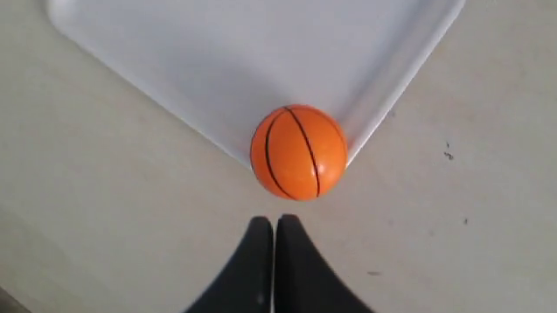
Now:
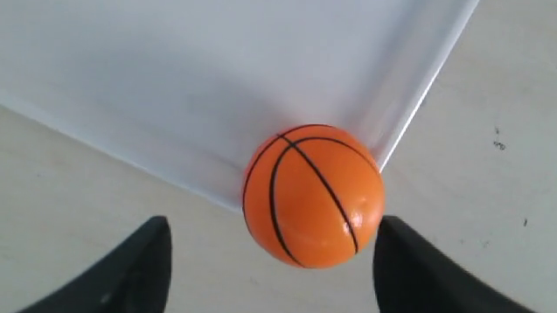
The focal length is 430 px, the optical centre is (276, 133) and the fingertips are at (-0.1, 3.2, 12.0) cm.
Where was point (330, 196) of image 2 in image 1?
[306, 145]
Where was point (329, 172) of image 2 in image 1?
[309, 130]
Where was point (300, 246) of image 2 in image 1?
[282, 176]
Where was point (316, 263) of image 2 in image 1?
[292, 193]
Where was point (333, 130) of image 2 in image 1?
[320, 110]
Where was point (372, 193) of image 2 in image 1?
[335, 155]
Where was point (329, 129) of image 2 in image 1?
[317, 109]
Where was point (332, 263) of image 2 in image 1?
[302, 197]
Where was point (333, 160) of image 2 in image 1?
[314, 124]
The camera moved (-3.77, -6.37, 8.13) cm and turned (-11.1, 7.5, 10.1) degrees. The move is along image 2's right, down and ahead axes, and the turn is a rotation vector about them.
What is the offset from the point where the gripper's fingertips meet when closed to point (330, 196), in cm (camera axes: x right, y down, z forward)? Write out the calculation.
In image 1: (306, 145)
Lens distortion: small
Without the rotation = (306, 145) rotated by (11.1, -7.5, -10.1) degrees = (244, 61)
Shift in y = 61 − 196 = -135 px
Pixels from centre = 61 − 133 = -72 px
Depth = (focal length × move down − pixels from centre × move ahead) ÷ shift = (430 × (-6.37) − (-72) × 8.13) ÷ (-135) = (-2739.1 − (-585.36)) ÷ (-135) = -2153.74 ÷ (-135) = 16.0 cm
Right of the camera = (x − centre x) × depth ÷ focal length = (330 − 276) × 16.0 ÷ 430 = 2.0 cm
Down from the camera = (y − centre y) × depth ÷ focal length = (196 − 133) × 16.0 ÷ 430 = 2.3 cm
From the fingertips = (right, down, depth) − fingertips = (2.0, 2.3, 16.0) − (-0.1, 3.2, 12.0) = (2.1, -0.9, 4.0) cm
Between the fingers? no
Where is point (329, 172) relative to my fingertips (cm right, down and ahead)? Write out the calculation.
In image 1: (309, 130)
Lens distortion: small
Without the rotation = (309, 130) rotated by (11.1, -7.5, -10.1) degrees = (244, 45)
Shift in y = 45 − 172 = -127 px
Pixels from centre = 45 − 133 = -88 px
Depth = (focal length × move down − pixels from centre × move ahead) ÷ shift = (430 × (-6.37) − (-88) × 8.13) ÷ (-127) = (-2739.1 − (-715.44)) ÷ (-127) = -2023.66 ÷ (-127) = 15.9 cm
Right of the camera = (x − centre x) × depth ÷ focal length = (329 − 276) × 15.9 ÷ 430 = 2.0 cm
Down from the camera = (y − centre y) × depth ÷ focal length = (172 − 133) × 15.9 ÷ 430 = 1.4 cm
From the fingertips = (right, down, depth) − fingertips = (2.0, 1.4, 15.9) − (-0.1, 3.2, 12.0) = (2.1, -1.8, 3.9) cm
Between the fingers? no
